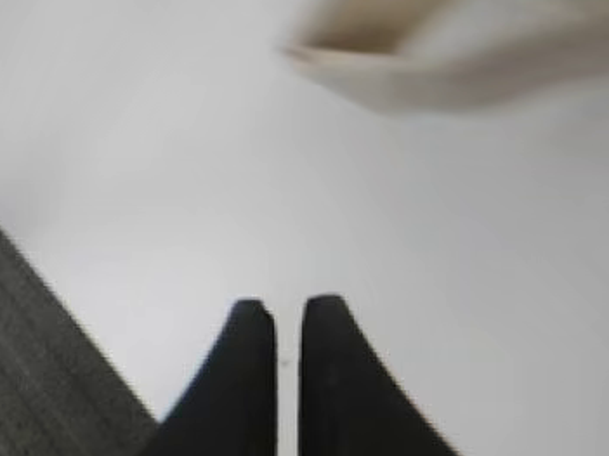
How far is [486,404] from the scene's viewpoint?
19.8 cm

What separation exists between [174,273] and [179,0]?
0.086 m

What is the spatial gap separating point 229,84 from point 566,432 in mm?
134

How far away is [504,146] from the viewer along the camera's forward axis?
0.201 metres

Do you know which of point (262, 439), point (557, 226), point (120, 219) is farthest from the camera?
point (120, 219)

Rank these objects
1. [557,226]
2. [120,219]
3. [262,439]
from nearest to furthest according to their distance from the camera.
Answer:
[262,439], [557,226], [120,219]

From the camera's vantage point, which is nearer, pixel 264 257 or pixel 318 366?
pixel 318 366

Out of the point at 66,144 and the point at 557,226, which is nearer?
the point at 557,226

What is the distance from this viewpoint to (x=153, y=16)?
27.4 centimetres

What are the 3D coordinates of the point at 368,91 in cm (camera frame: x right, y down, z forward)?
(1.7, -3.6, 22.3)

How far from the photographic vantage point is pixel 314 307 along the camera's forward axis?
0.116 m

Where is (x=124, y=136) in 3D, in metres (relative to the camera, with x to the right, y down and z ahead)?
(-0.059, -0.030, 0.275)

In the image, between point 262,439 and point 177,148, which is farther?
point 177,148

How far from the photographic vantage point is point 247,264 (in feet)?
0.792

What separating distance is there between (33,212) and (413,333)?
15.1 cm

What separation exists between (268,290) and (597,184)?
93 millimetres

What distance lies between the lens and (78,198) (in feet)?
0.932

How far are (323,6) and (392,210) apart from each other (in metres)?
0.063

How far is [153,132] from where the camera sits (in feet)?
0.878

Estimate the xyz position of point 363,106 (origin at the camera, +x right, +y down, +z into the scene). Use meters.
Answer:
(0.016, -0.032, 0.224)

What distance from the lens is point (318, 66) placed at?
23.3 centimetres

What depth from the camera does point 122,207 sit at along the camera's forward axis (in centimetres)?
27.2
